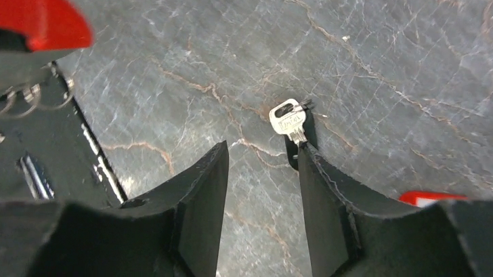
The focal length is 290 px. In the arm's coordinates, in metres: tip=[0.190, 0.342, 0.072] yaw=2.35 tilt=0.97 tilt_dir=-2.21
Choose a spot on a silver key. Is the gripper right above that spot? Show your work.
Silver key: pixel (286, 124)
Where the gripper would land: (283, 144)
Offset right in the image ≈ 0.003 m
Offset up in the image ≈ 0.014 m
Image right, in the arm's axes = (cos(yaw), sin(yaw)) = (cos(2.35), sin(2.35)) = (-0.703, 0.711)
Image up, in the arm's axes = (-sin(yaw), cos(yaw)) = (-0.711, -0.703)
Move = offset right × image right + offset up × image up = 0.003 × (-0.703, 0.711) + 0.014 × (-0.711, -0.703) = (-0.012, -0.008) m
Target = tip + move = (0.190, 0.342) + (-0.012, -0.008) = (0.178, 0.334) m
Distance to move = √((-0.012)² + (-0.008)²) = 0.014 m
Lined up (within 0.02 m)? 0.014 < 0.02, so yes
